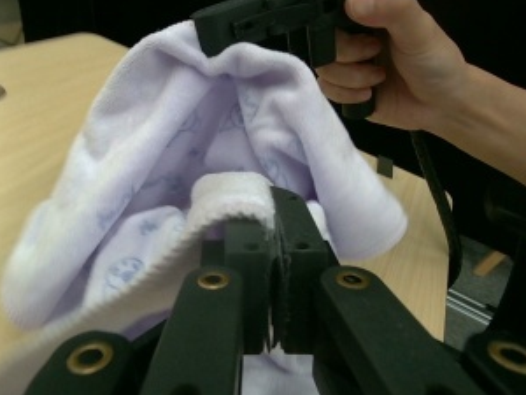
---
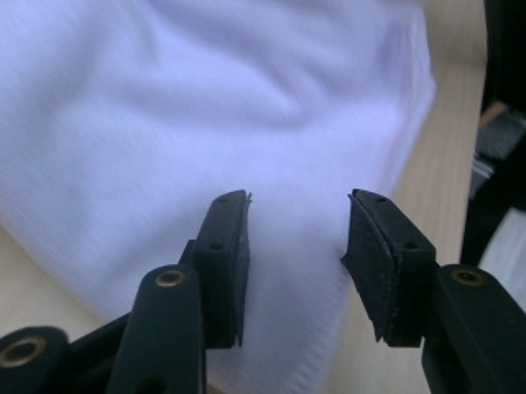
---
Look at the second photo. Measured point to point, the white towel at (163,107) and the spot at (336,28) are eleven centimetres apart.
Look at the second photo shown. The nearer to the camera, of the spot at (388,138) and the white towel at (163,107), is the white towel at (163,107).
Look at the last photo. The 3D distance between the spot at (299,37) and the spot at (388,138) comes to seven centimetres.
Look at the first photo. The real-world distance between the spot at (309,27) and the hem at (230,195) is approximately sixteen centimetres.
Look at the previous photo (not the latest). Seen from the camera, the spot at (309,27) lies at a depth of twenty-three centimetres.
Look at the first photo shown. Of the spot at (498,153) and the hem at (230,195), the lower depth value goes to the hem at (230,195).
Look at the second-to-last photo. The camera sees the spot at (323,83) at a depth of twenty-eight centimetres.
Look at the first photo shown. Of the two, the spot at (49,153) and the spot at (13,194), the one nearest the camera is the spot at (13,194).
